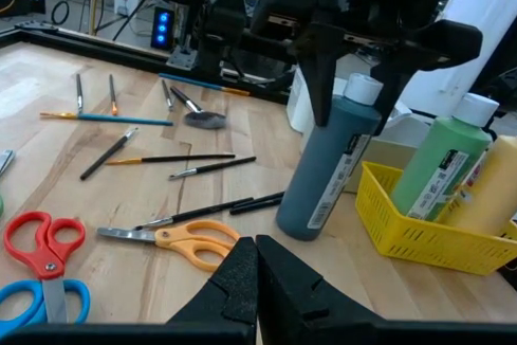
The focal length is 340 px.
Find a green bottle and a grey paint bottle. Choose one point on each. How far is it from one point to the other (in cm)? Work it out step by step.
Green bottle: at (456, 143), depth ≈ 29.7 cm
Grey paint bottle: at (338, 140), depth ≈ 28.3 cm
Difference in the image plane ≈ 10.8 cm
Depth difference = 29.7 - 28.3 = 1.4 cm
Total distance = sqrt(difference in the image plane^2 + depth difference^2) = sqrt(10.8^2 + 1.4^2) = 10.9 cm
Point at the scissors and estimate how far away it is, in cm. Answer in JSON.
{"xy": [173, 238], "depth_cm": 29.2}
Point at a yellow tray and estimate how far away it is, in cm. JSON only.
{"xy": [411, 239], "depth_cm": 33.3}
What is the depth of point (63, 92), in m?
0.508
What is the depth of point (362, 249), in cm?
35.5
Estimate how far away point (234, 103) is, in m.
0.653
